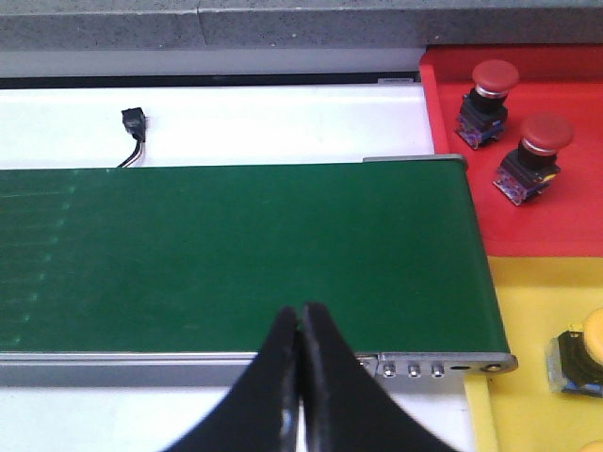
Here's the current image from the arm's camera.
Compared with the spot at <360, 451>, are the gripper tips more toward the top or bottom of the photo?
Top.
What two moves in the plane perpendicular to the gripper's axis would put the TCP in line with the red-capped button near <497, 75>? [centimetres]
16.3 cm to the right, 4.2 cm up.
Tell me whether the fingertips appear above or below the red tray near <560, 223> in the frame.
Below.
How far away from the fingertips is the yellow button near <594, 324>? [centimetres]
23.1 cm.
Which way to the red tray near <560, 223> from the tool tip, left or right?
Right.
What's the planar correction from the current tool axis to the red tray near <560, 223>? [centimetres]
21.6 cm to the right, 7.5 cm down.
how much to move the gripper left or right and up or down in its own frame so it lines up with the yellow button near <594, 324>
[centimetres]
16.7 cm to the right, 8.4 cm down.
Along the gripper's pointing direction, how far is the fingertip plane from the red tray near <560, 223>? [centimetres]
27.1 cm.
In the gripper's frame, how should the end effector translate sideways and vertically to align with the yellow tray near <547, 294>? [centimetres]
18.7 cm to the right, 11.2 cm down.
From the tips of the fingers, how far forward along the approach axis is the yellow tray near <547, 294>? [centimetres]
21.9 cm.
